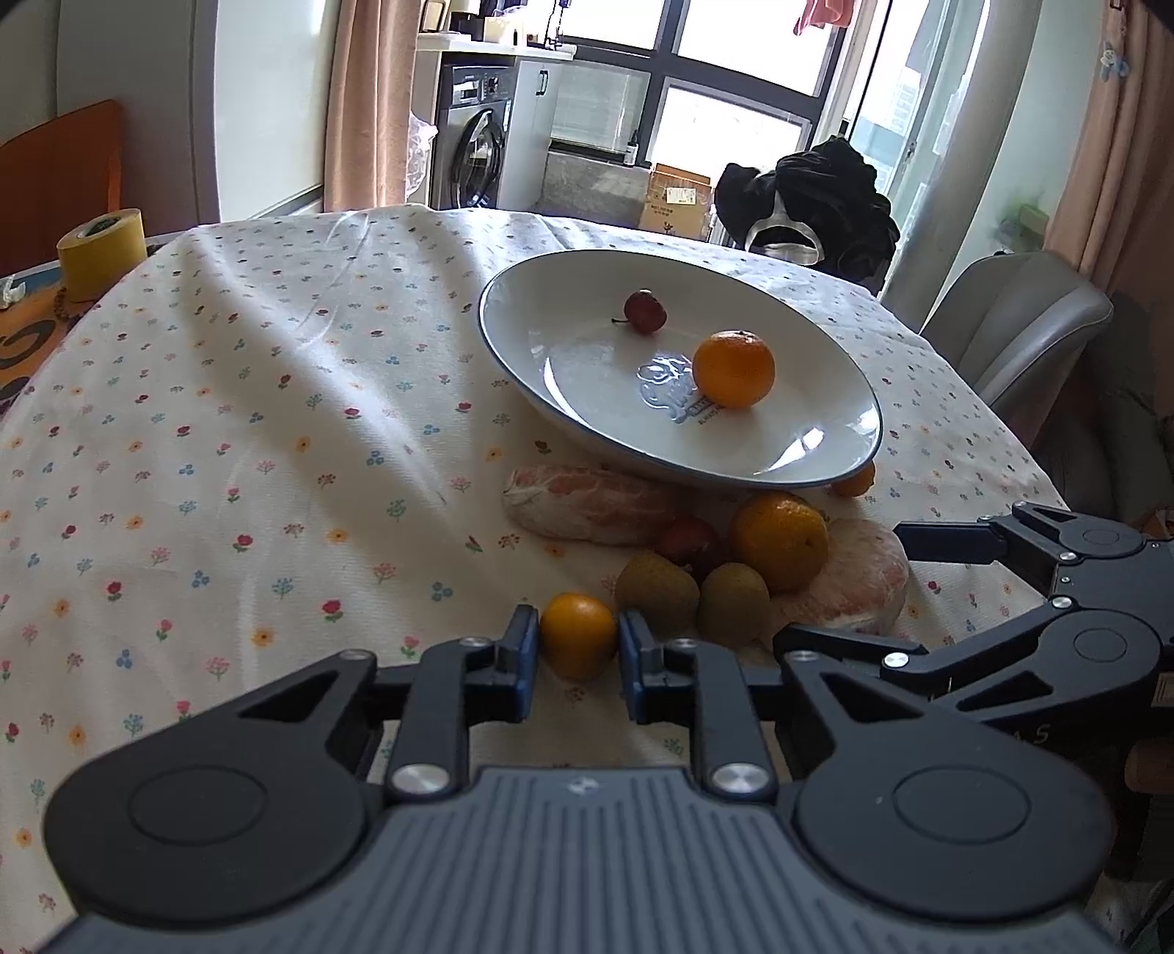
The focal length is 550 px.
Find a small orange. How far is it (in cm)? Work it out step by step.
Position in the image: (731, 362)
Edges: (732, 331), (735, 408)
Span in pixels = √((735 − 732)² + (408 − 331)²) = 77 px
Actual span ≈ 3.9 cm
Depth = focal length × actual span ÷ span in pixels = 550 × 3.9 ÷ 77 = 27.9 cm
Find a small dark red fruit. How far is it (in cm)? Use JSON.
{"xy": [646, 316], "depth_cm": 29.8}
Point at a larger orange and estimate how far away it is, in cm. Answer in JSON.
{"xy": [776, 531], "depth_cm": 17.8}
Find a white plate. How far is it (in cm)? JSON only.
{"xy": [617, 389], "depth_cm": 26.3}
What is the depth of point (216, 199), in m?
0.65
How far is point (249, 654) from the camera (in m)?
0.14
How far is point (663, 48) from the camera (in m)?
1.96
